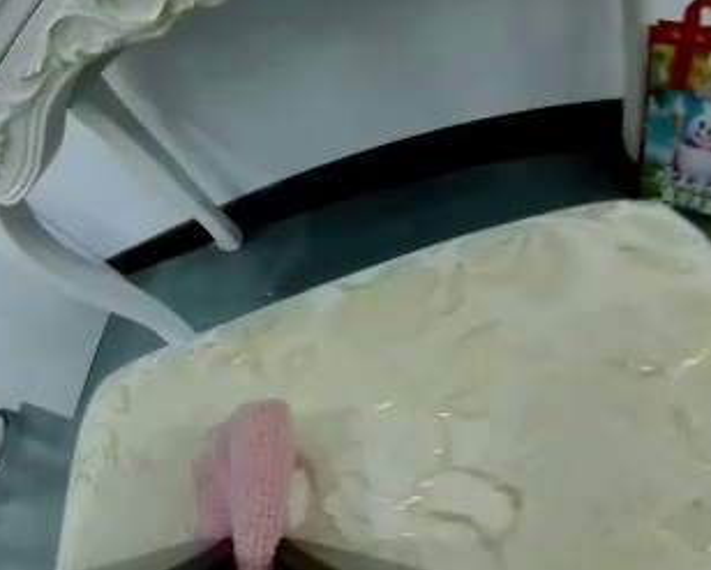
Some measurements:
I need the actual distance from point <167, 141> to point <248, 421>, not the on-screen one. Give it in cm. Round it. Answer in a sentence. They're about 85 cm apart.
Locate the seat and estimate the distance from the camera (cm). <569, 398>, 9 cm
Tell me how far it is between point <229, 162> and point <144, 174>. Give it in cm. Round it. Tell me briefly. Approximately 20 cm.
